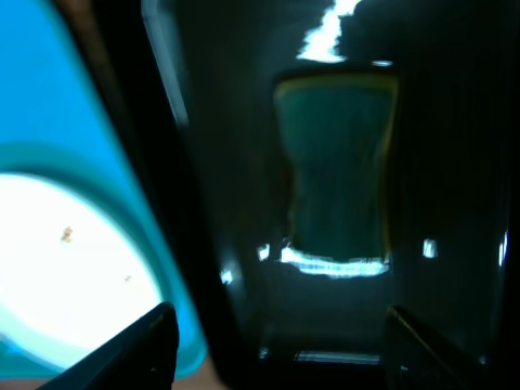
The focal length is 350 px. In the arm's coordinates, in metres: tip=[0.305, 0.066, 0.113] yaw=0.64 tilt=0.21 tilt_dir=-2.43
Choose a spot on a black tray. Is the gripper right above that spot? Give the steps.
Black tray: pixel (455, 161)
Going straight down, the gripper lands at: (323, 166)
Offset right in the picture ~ 0.069 m
Offset up in the picture ~ 0.009 m
Picture right, in the arm's axes = (cos(yaw), sin(yaw)) = (cos(0.64), sin(0.64)) = (0.802, 0.597)
Picture up, in the arm's axes = (-sin(yaw), cos(yaw)) = (-0.597, 0.802)
Move = offset right * picture right + offset up * picture up = 0.069 * (0.802, 0.597) + 0.009 * (-0.597, 0.802) = (0.050, 0.048) m
Goal = tip + move = (0.305, 0.066) + (0.050, 0.048) = (0.355, 0.114) m
Length of the move = sqrt(0.050**2 + 0.048**2) = 0.069 m
Lined up (within 0.02 m)? 0.069 >= 0.02, so no
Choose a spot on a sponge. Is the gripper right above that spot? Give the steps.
Sponge: pixel (338, 178)
Going straight down, the gripper lands at: (323, 166)
Offset right in the picture ~ 0.010 m
Offset up in the picture ~ -0.007 m
Picture right, in the arm's axes = (cos(yaw), sin(yaw)) = (cos(0.64), sin(0.64)) = (0.802, 0.597)
Picture up, in the arm's axes = (-sin(yaw), cos(yaw)) = (-0.597, 0.802)
Move = offset right * picture right + offset up * picture up = 0.010 * (0.802, 0.597) + (-0.007) * (-0.597, 0.802) = (0.012, 0.000) m
Goal = tip + move = (0.305, 0.066) + (0.012, 0.000) = (0.317, 0.066) m
Length of the move = sqrt(0.012**2 + 0.000**2) = 0.012 m
Lined up (within 0.02 m)? 0.012 < 0.02, so yes
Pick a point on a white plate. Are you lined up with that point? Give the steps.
White plate: pixel (43, 270)
Going straight down, the gripper lands at: (323, 166)
Offset right in the picture ~ -0.225 m
Offset up in the picture ~ -0.110 m
Picture right, in the arm's axes = (cos(yaw), sin(yaw)) = (cos(0.64), sin(0.64)) = (0.802, 0.597)
Picture up, in the arm's axes = (-sin(yaw), cos(yaw)) = (-0.597, 0.802)
Move = offset right * picture right + offset up * picture up = -0.225 * (0.802, 0.597) + (-0.110) * (-0.597, 0.802) = (-0.115, -0.223) m
Goal = tip + move = (0.305, 0.066) + (-0.115, -0.223) = (0.190, -0.157) m
Length of the move = sqrt((-0.115)**2 + (-0.223)**2) = 0.251 m
Lined up (within 0.02 m)? 0.251 >= 0.02, so no
